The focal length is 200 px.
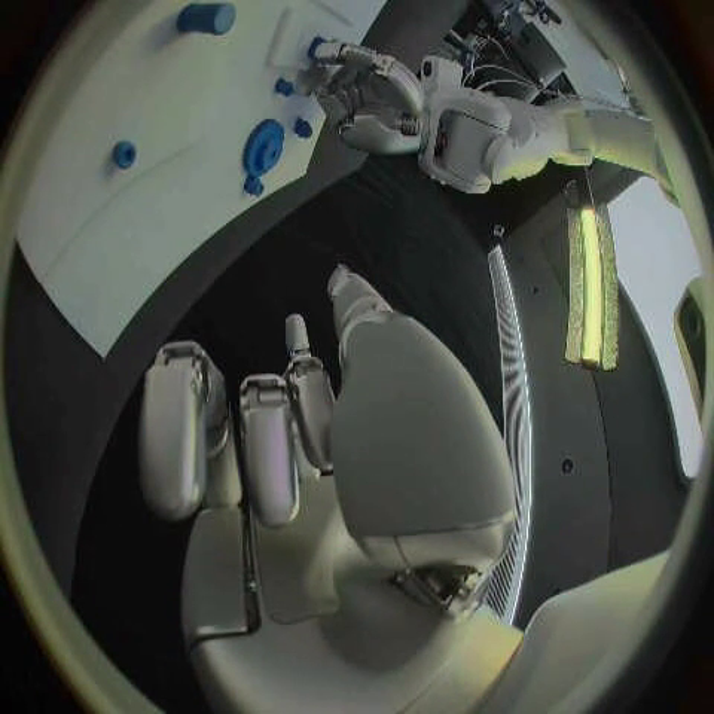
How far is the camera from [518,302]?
1.428 meters

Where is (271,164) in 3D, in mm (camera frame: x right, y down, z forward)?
(-96, -186, 189)

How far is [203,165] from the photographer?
0.123 meters

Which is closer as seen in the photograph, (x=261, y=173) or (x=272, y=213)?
(x=261, y=173)

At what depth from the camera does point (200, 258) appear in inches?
8.22

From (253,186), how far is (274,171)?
0.061 m

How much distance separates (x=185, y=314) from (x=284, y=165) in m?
0.236

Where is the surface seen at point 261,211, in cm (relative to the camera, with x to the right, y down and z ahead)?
(-15.3, -19.8, 28.9)

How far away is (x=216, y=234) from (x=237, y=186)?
0.061 metres

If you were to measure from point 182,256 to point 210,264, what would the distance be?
76 millimetres

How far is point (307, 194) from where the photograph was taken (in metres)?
0.411

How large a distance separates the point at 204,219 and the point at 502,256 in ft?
8.793

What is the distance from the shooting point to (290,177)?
0.285 metres

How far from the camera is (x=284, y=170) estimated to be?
255 mm

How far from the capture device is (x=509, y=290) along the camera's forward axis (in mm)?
1560

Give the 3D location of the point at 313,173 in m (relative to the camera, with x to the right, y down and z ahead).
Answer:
(-0.081, -0.316, 0.359)

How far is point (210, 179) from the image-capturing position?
5.59 inches

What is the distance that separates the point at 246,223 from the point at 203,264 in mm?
90

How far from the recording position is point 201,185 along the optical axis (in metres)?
0.136
